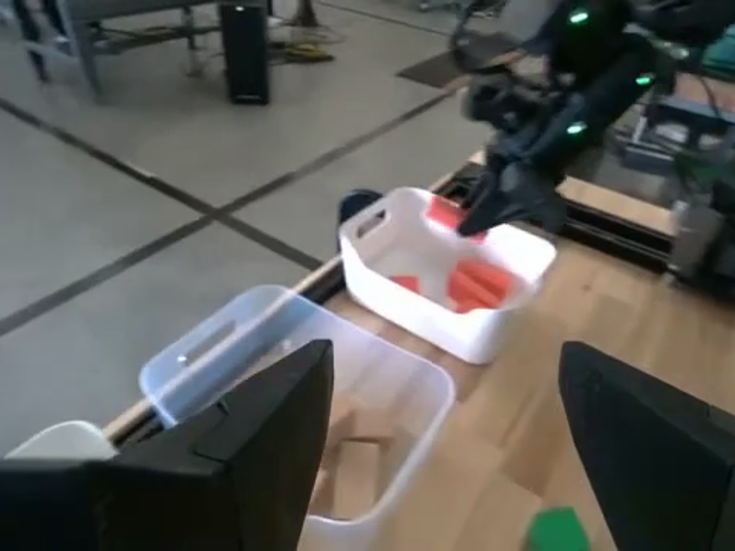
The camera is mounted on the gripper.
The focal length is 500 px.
Work out how far the point at 377,322 is from the camera's viewpoint. Use cm. -> Roughly 53cm.
What is the depth separation between the point at 475,380 and the point at 133,152, the farther of the two? Use cm. -> Roughly 239cm.
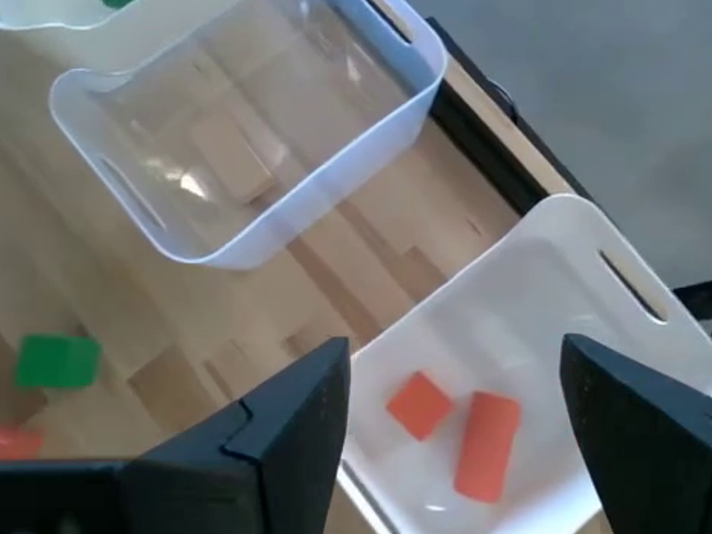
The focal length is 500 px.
Work out how far the point at 677,242 is from the camera's viewpoint. Use cm. -> Roughly 116cm.
What is the depth separation between the point at 184,267 and the point at 682,236, the farther of the two? Use cm. -> Roughly 81cm.
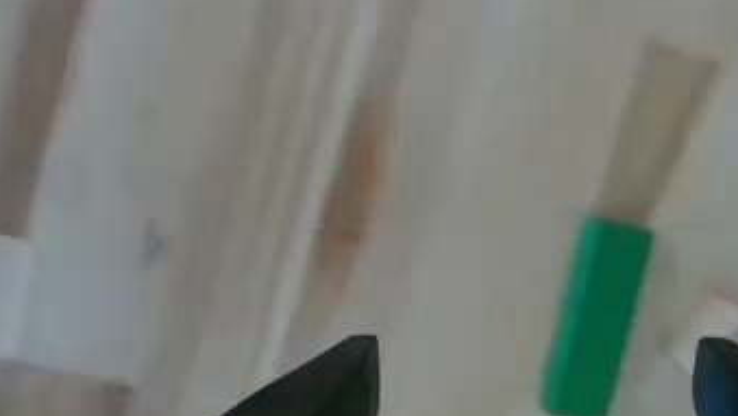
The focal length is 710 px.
Work out how far the point at 123,340 is from the camera's viewpoint. Use cm. -> Roughly 25cm.
